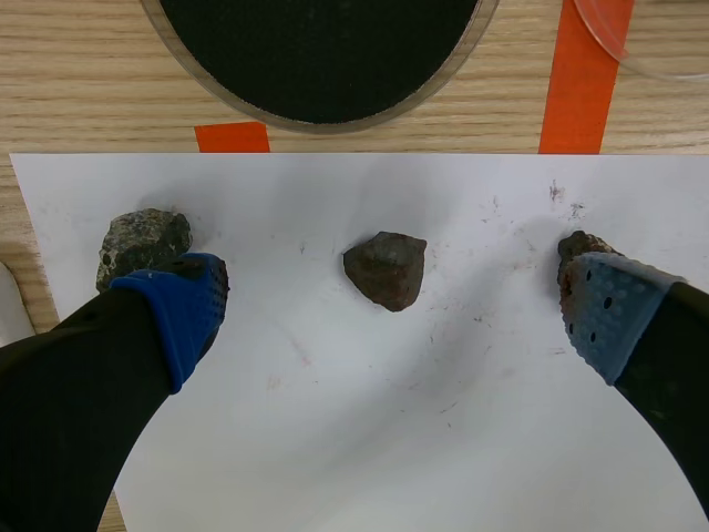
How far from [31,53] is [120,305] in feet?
0.269

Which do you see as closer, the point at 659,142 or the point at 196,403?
the point at 659,142

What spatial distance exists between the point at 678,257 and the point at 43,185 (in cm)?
20.7

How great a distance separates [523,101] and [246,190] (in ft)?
0.281

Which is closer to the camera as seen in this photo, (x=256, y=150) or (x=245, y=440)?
(x=256, y=150)

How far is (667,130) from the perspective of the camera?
133 mm

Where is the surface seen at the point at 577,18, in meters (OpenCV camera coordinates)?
(0.060, -0.070, 0.118)

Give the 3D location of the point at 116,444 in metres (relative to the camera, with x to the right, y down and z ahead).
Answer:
(-0.043, 0.030, 0.076)

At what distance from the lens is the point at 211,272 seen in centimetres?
10.1

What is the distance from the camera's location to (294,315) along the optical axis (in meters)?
0.149

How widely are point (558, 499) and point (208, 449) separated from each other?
6.26 inches

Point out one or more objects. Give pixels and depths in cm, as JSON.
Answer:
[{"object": "white paper", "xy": [365, 432], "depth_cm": 17.4}, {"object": "grey mineral", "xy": [143, 236], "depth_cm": 11.8}, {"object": "black-filled dish", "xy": [320, 54], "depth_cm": 11.4}]

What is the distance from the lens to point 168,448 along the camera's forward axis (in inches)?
6.68

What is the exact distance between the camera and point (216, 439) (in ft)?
0.556

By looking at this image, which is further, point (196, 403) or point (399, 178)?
point (196, 403)

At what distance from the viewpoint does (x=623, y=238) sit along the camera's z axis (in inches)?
5.79

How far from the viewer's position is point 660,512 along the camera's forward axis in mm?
208

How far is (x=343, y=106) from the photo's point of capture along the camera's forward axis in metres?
0.121
